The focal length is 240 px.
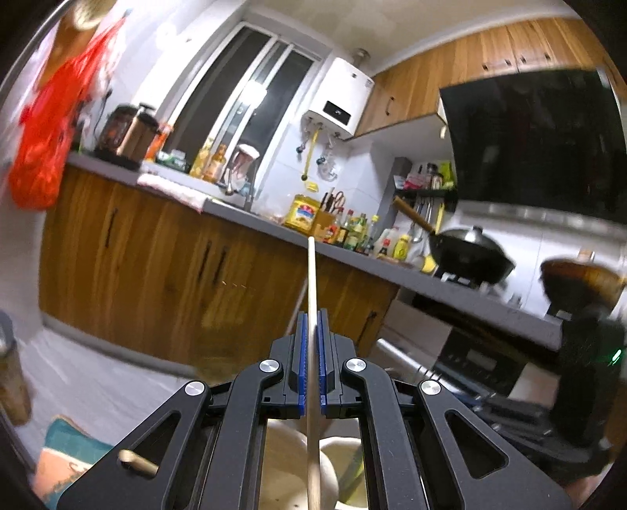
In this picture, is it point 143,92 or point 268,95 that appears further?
point 268,95

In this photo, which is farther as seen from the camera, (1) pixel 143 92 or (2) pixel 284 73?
(2) pixel 284 73

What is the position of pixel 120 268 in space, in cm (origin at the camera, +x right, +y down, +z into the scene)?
(-72.2, 3.3, 68.8)

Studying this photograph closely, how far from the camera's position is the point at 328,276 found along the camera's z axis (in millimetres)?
900

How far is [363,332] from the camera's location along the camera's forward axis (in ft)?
2.13

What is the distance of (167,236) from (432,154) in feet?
4.57

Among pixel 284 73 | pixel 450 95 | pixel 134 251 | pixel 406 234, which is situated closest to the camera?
pixel 134 251

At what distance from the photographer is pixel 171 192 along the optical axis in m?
0.70

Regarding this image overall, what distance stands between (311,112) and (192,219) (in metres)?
1.01

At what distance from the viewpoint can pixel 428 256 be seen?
1147 mm

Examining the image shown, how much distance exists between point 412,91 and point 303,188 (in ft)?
2.94

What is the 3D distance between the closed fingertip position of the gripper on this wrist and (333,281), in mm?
737

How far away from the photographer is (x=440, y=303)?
1.770ft

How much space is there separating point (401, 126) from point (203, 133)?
3.953 feet

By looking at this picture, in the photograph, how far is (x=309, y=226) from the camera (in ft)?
4.54

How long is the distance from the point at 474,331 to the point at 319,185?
4.348ft

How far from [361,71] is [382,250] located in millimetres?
1310

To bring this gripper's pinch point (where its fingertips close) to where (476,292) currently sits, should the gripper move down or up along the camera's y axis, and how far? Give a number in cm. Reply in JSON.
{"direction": "down", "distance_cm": 2.9}

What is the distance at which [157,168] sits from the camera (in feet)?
3.59

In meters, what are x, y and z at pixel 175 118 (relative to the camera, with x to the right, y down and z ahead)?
(-0.894, -0.911, 1.181)

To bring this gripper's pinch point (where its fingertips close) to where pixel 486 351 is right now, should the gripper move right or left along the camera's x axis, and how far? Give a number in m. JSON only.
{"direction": "right", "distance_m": 0.335}

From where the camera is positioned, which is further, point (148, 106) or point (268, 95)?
point (268, 95)

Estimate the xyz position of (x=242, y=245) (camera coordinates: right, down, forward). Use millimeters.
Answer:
(-271, -54, 889)

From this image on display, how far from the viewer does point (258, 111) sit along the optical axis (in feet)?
4.71

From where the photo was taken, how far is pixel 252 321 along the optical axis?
970 mm

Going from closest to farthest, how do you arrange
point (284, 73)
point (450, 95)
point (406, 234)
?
point (450, 95)
point (406, 234)
point (284, 73)

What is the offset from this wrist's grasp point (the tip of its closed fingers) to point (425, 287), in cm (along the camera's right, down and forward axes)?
(25.1, 2.8, 37.0)
